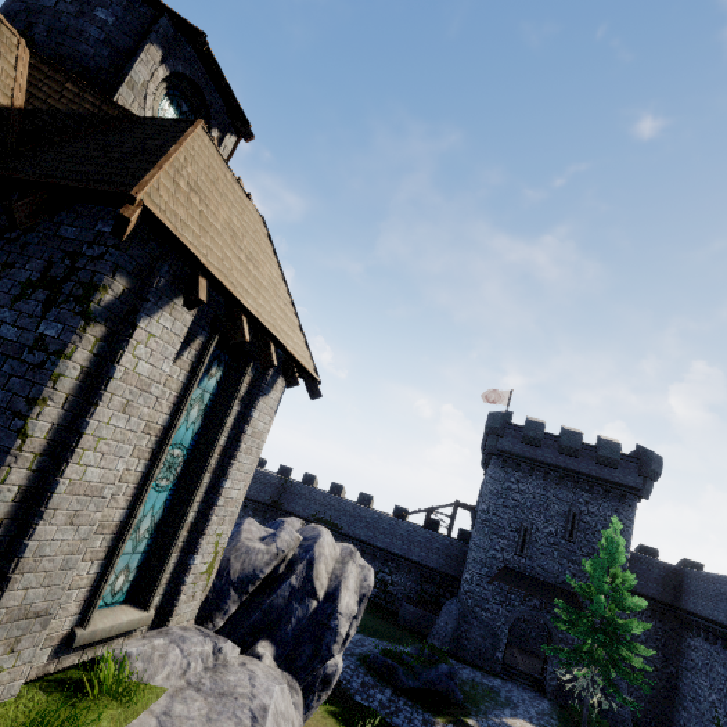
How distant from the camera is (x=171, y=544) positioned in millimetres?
7888

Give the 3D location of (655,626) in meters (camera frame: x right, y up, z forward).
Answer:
(19.97, -18.02, 31.66)

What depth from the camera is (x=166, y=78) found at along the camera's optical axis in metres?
10.0

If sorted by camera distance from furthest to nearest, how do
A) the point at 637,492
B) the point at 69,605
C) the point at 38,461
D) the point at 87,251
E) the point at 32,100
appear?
the point at 637,492 → the point at 32,100 → the point at 69,605 → the point at 87,251 → the point at 38,461

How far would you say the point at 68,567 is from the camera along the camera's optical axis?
564 centimetres

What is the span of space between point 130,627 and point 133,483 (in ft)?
8.50

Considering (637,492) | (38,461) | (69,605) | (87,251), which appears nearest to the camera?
(38,461)

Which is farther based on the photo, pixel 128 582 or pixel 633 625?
pixel 633 625

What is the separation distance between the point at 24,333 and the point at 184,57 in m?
8.45

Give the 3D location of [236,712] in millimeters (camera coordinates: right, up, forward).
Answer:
(-1970, -5348, 6841)

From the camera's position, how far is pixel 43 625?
5.49 metres

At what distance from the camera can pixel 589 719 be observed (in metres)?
25.1

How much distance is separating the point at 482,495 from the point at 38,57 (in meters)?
34.1

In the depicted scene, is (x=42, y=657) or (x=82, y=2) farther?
(x=82, y=2)

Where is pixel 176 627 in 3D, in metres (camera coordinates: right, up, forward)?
(-3.48, -4.89, 8.18)

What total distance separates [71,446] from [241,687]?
16.9 feet

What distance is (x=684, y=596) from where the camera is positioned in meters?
30.5

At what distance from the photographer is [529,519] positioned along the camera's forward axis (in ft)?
107

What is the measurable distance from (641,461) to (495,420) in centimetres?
1003

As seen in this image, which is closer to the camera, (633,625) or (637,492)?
(633,625)

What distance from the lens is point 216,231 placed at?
23.8 feet

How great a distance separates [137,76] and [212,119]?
8.33ft

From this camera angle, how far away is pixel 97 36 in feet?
28.7
